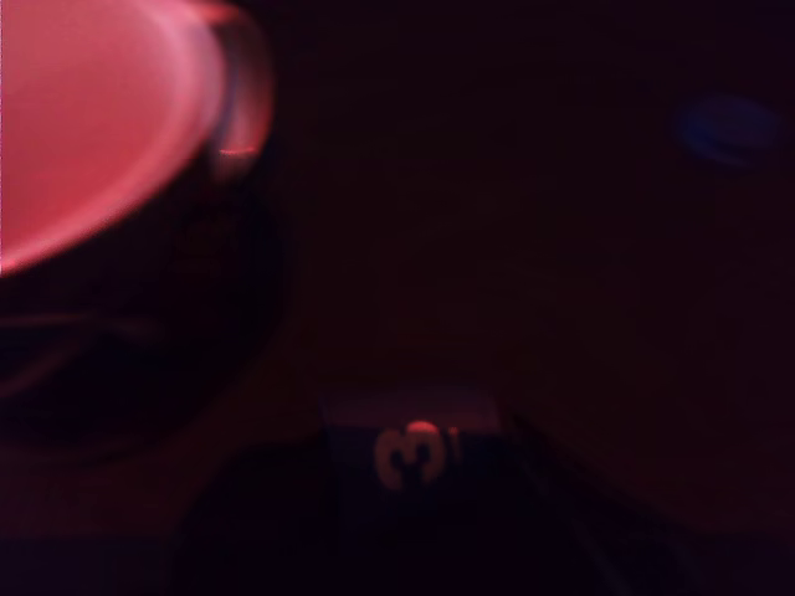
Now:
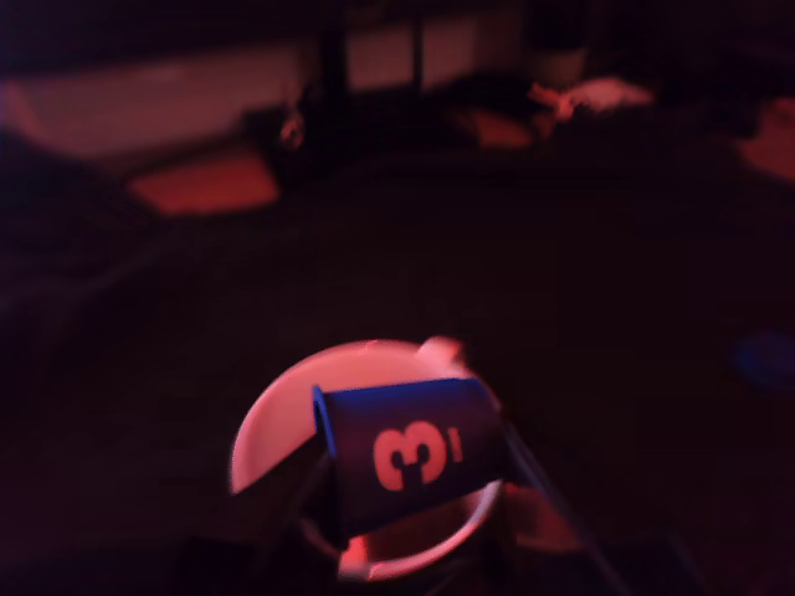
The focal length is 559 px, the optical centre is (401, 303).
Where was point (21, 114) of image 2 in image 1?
out of view
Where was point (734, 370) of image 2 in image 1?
[676, 138]
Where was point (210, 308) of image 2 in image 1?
out of view
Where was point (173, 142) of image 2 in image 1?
out of view
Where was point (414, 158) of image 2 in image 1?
out of view
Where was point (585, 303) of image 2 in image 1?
[500, 45]
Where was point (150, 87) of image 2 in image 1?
out of view
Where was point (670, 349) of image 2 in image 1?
[597, 107]
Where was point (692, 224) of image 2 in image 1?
out of view
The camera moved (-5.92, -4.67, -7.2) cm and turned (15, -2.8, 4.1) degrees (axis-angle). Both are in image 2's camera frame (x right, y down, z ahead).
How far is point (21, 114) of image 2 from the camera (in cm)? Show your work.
Match in image 1: out of view, so can't triangulate
Depth by eye ≈ 49.1 cm
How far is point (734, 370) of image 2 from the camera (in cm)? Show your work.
Match in image 1: (676, 138)
Lens distortion: small
With the camera's turn undone = (676, 138) rotated by (-15, 2.8, -4.1) degrees = (690, 267)
Shift in y = 267 − 370 = -103 px
Pixels from centre = 267 − 303 = -36 px
Depth = (focal length × move down − pixels from centre × move ahead) ÷ shift = (559 × (-4.67) − (-36) × (-7.2)) ÷ (-103) = (-2610.53 − 259.2) ÷ (-103) = -2869.73 ÷ (-103) = 27.9 cm
